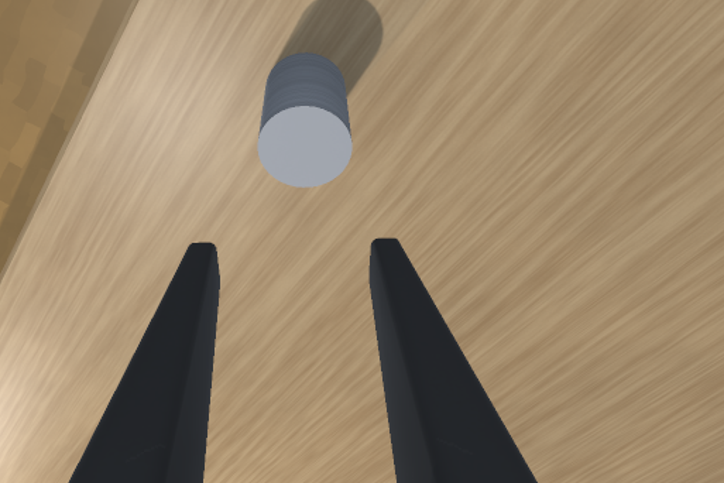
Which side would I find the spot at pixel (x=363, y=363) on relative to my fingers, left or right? Right.
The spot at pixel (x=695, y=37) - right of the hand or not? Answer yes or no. Yes.
